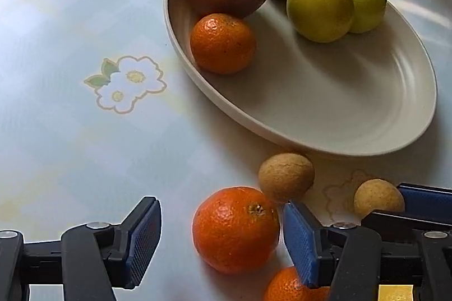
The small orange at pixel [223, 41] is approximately 4 cm in width.
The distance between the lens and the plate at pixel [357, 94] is 28 cm.
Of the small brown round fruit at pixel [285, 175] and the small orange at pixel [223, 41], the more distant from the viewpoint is the small orange.
